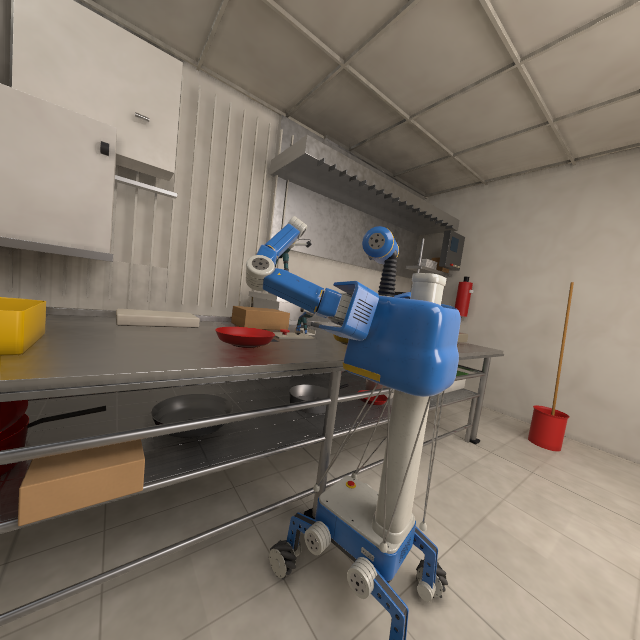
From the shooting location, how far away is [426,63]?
6.609 feet

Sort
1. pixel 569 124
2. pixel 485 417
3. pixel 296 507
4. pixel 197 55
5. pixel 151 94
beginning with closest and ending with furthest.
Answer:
pixel 296 507, pixel 151 94, pixel 197 55, pixel 569 124, pixel 485 417

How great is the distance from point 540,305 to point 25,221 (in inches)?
179.12

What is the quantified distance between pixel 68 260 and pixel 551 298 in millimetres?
4605

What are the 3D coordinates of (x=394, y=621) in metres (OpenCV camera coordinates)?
(0.237, 0.958, 0.860)

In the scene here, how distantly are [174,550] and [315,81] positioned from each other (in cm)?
321.8

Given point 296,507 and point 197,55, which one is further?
point 197,55

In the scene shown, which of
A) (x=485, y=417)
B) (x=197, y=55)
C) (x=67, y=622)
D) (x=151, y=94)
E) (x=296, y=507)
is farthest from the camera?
(x=485, y=417)

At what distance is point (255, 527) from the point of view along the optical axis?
135.0 centimetres

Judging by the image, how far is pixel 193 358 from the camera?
98.1 centimetres

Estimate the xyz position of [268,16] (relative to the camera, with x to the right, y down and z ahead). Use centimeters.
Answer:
(-34.5, -203.6, 181.5)

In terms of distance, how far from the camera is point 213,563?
1151mm

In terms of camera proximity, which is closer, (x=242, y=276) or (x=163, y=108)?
(x=163, y=108)

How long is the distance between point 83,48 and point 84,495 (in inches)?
96.31

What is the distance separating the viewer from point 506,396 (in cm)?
339.7

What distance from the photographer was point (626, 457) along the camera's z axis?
2.59 meters

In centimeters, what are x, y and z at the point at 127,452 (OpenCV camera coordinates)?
(-64.5, 44.4, 90.6)

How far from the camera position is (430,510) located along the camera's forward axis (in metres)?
1.61

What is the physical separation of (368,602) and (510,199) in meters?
4.22

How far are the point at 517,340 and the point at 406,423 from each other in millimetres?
3206

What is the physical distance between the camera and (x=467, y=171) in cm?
346.1

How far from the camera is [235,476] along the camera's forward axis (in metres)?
1.69

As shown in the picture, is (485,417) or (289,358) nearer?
(289,358)
